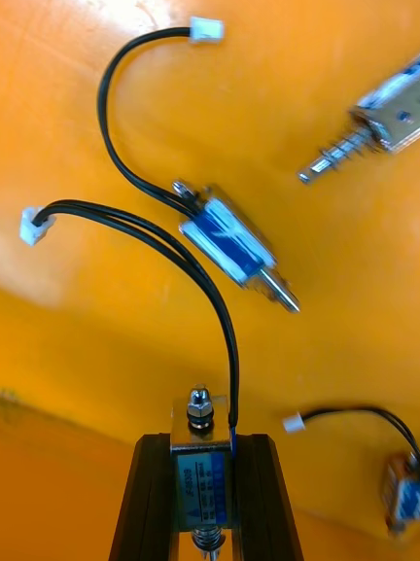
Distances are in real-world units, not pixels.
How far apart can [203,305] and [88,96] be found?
8.0 cm

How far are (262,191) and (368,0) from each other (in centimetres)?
5.9

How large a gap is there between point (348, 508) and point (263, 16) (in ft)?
0.732

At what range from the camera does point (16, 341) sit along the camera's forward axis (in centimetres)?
15.0

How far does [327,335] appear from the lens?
0.151 meters

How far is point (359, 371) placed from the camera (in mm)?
160

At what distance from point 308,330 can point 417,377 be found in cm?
5.5

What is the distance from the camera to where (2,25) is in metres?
0.100

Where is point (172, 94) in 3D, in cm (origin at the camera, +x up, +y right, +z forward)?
(5.4, -1.1, 10.9)

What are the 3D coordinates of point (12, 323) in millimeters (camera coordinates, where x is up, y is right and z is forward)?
(-16, -76, 146)

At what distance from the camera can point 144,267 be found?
0.136 m

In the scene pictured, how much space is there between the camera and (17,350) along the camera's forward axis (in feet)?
0.499

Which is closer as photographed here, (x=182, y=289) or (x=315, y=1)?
(x=315, y=1)

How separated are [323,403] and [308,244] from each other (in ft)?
0.252

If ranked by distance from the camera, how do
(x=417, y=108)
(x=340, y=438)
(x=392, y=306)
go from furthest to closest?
(x=340, y=438) > (x=392, y=306) > (x=417, y=108)

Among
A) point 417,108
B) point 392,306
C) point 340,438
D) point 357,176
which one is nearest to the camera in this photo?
point 417,108

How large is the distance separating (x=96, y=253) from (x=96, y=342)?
3.9 centimetres

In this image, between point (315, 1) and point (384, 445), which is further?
point (384, 445)

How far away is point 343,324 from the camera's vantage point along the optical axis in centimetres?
14.9

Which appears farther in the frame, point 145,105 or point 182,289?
point 182,289

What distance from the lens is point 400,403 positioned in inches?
6.64

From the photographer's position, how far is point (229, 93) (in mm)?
110

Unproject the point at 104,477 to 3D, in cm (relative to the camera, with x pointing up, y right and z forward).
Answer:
(-8.3, -4.4, 16.2)
